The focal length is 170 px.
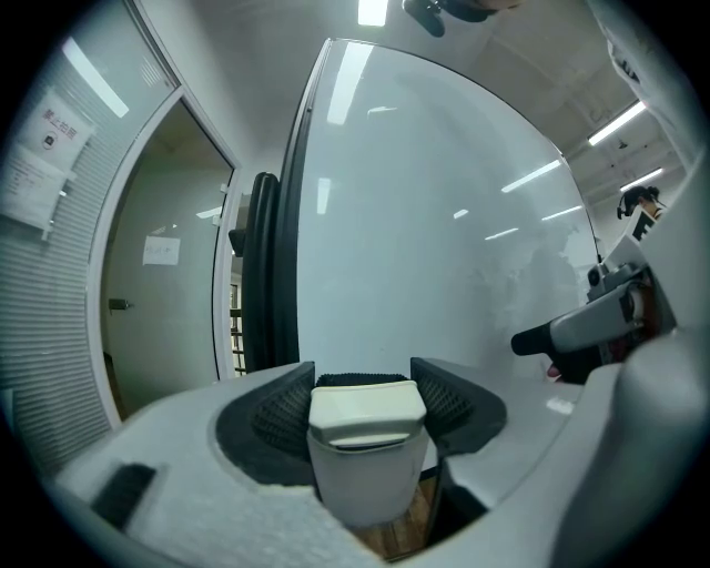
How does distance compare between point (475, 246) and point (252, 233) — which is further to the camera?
point (475, 246)

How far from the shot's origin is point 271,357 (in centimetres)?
10.5

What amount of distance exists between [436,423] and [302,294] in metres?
0.114

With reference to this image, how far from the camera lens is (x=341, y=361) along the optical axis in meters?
0.120

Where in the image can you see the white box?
(365, 493)

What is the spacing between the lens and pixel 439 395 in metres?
0.063

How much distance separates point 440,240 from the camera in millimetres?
147

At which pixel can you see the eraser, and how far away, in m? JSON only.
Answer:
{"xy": [365, 412], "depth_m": 0.057}

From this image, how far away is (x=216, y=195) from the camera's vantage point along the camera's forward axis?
1.083m

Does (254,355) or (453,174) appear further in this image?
(453,174)

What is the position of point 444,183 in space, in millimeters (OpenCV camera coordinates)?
(95, -109, 156)

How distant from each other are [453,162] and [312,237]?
0.640 feet

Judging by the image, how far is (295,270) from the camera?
120mm

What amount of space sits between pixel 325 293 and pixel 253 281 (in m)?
0.052

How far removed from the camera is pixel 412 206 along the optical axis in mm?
145

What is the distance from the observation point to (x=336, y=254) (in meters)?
0.128

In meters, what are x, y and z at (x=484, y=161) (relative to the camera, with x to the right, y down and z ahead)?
(0.186, -0.178, 0.179)

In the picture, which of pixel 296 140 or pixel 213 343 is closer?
pixel 296 140
